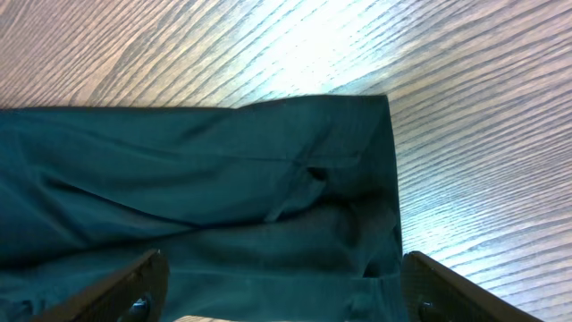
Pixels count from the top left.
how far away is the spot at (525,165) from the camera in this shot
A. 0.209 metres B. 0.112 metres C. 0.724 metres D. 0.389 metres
A
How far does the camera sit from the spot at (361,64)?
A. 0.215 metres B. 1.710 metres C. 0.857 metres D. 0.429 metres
A
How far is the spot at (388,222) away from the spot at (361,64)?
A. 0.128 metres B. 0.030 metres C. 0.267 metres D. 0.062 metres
A
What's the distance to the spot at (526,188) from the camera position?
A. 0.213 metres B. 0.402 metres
A
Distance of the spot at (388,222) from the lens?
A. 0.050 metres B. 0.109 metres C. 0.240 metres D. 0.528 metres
C
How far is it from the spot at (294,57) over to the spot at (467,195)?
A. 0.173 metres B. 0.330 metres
A
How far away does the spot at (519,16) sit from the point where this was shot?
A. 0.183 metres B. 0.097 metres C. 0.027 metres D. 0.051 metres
A
